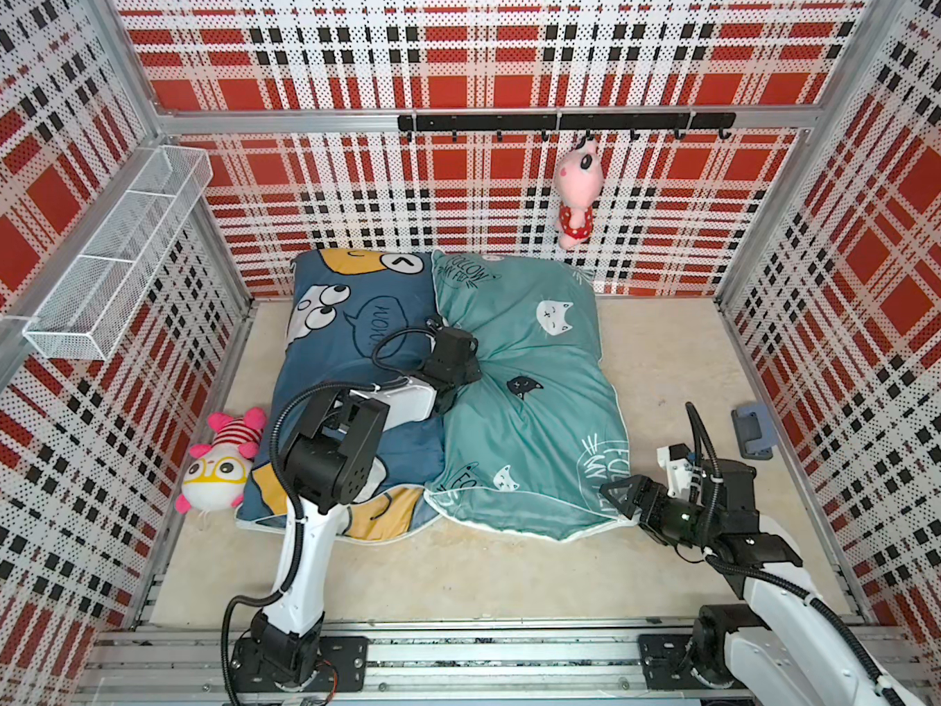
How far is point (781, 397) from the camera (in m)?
1.067
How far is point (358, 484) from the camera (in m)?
0.600
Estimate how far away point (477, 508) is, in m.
0.905
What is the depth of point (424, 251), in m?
1.192
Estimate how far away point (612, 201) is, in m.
1.091
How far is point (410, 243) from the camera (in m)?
1.181
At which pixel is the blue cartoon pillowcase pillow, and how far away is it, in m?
(355, 315), 0.997 m
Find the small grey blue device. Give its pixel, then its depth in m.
(755, 433), 0.968 m
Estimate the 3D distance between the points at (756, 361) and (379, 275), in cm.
87.2
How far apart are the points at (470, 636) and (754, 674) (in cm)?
38.3
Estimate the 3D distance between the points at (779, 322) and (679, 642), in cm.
68.3
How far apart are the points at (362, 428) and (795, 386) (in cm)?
89.7
